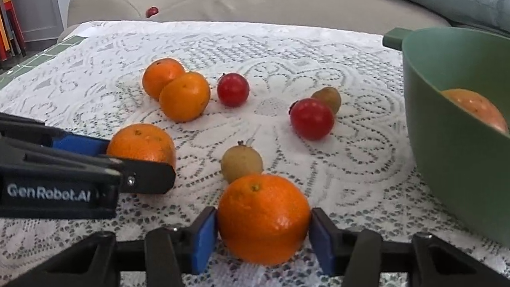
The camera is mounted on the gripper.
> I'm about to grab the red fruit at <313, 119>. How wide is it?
0.031 m
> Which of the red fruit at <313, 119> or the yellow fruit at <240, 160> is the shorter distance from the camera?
the yellow fruit
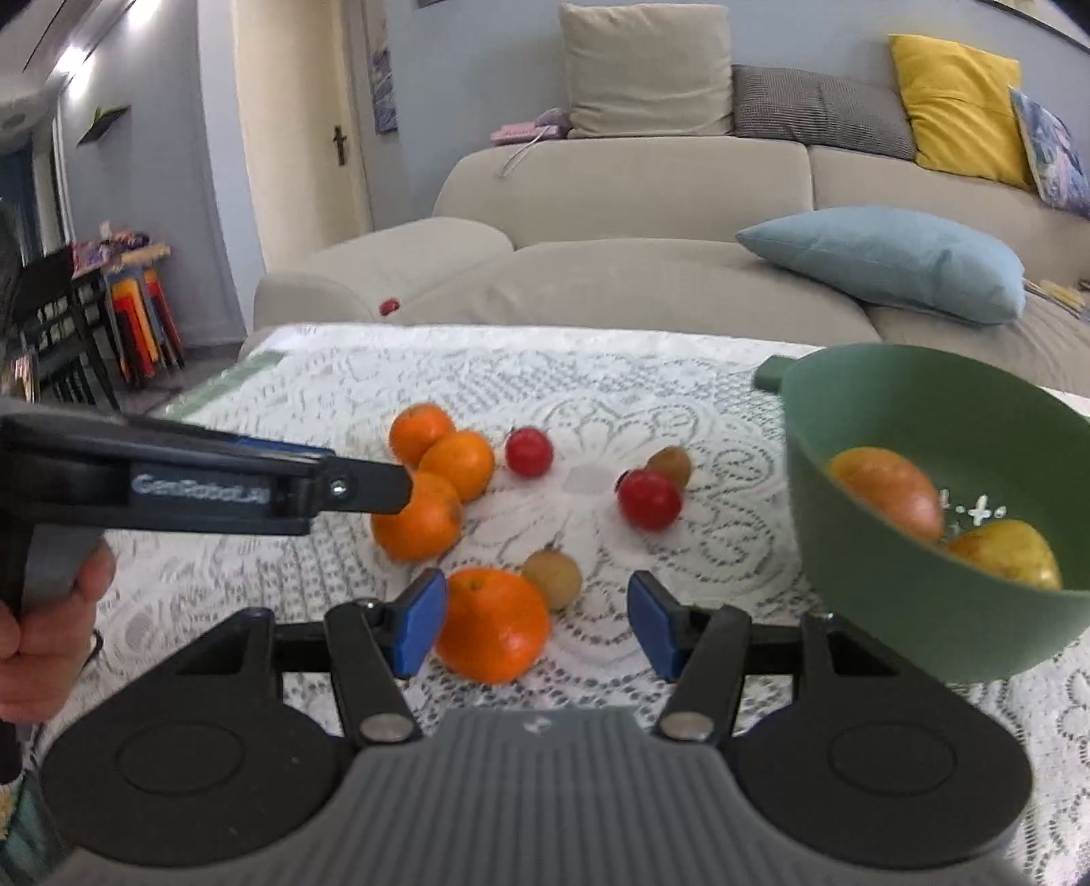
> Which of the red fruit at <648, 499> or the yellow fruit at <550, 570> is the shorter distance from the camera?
the yellow fruit
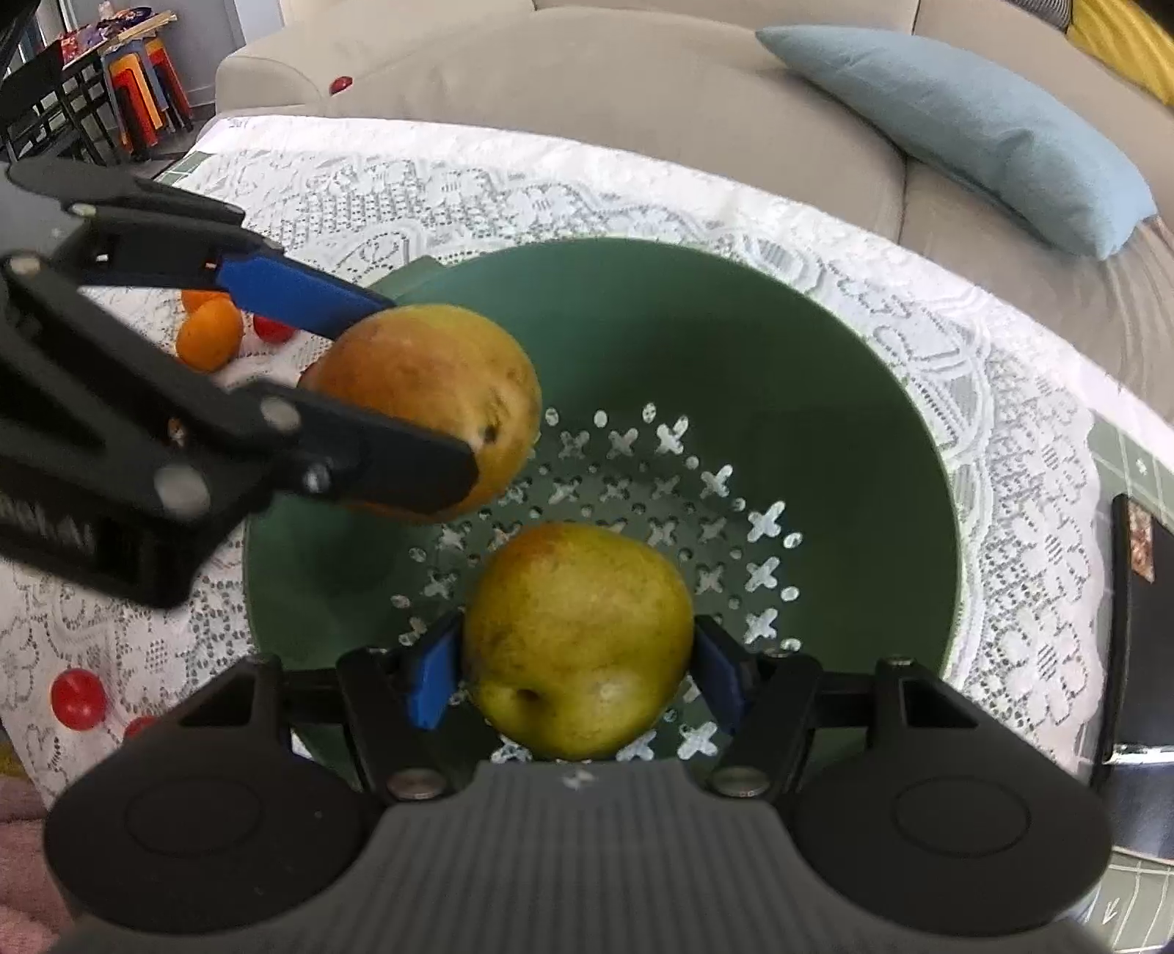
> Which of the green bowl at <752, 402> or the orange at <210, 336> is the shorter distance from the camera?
the green bowl
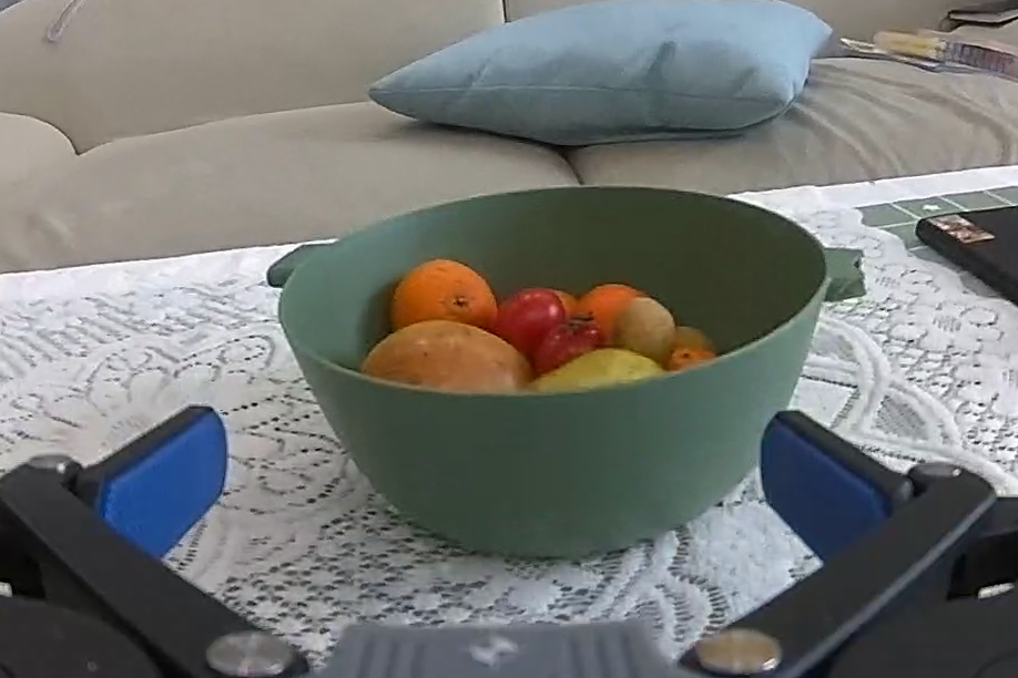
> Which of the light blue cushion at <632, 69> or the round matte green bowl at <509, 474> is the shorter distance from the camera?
the round matte green bowl
